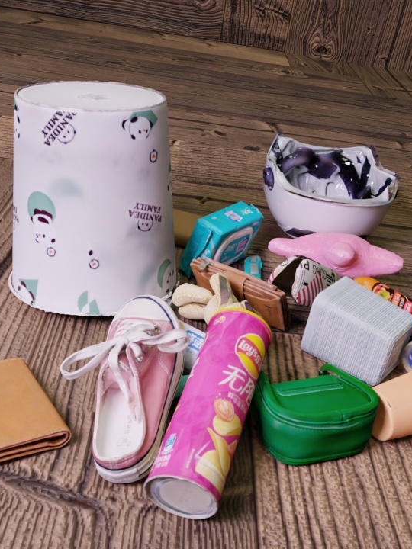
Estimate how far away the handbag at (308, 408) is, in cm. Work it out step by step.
Opposite edges: (253, 405), (378, 405)
Real span ≈ 13.5 cm
Span in pixels = 378 − 253 = 125 px
Focal length ≈ 700 px
Depth = focal length × real span ÷ span in pixels = 700 × 13.5 ÷ 125 = 75.6 cm
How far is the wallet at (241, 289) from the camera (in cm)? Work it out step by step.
Opposite edges: (191, 261), (289, 316)
Real span ≈ 14.8 cm
Span in pixels = √((289 − 191)² + (316 − 261)²) = 112 px
Depth = focal length × real span ÷ span in pixels = 700 × 14.8 ÷ 112 = 92.5 cm
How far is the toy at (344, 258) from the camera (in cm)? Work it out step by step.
Opposite edges: (277, 237), (393, 273)
Real span ≈ 18.6 cm
Span in pixels = √((393 − 277)² + (273 − 237)²) = 121 px
Depth = focal length × real span ÷ span in pixels = 700 × 18.6 ÷ 121 = 107.6 cm
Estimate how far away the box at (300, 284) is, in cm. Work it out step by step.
Opposite edges: (268, 282), (341, 277)
Real span ≈ 10.0 cm
Span in pixels = √((341 − 268)² + (282 − 277)²) = 73 px
Depth = focal length × real span ÷ span in pixels = 700 × 10.0 ÷ 73 = 95.9 cm
